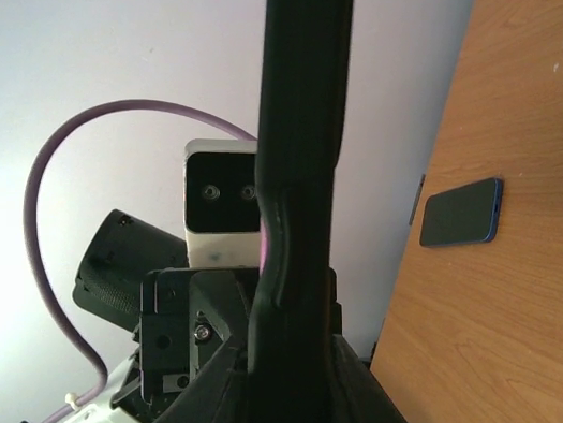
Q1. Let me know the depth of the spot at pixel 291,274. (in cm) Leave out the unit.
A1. 6.4

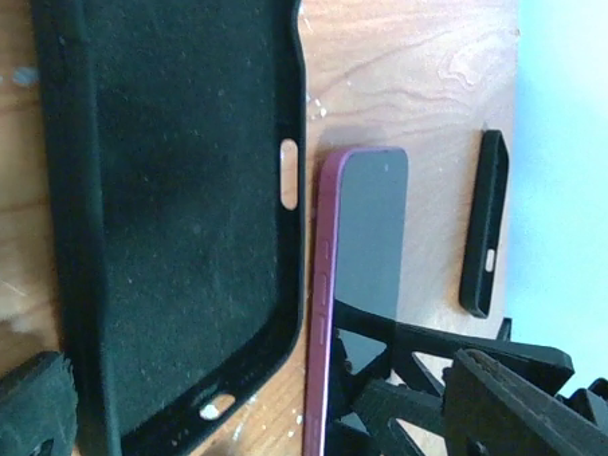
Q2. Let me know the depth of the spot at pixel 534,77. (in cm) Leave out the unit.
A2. 61.0

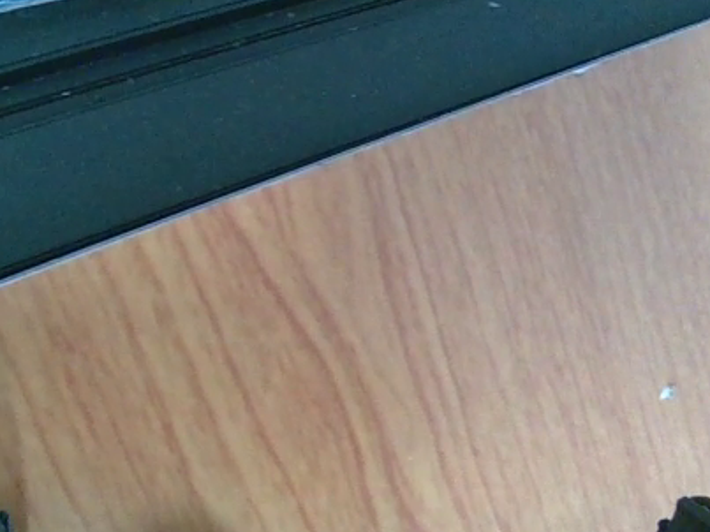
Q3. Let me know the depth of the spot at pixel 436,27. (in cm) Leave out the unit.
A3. 12.5

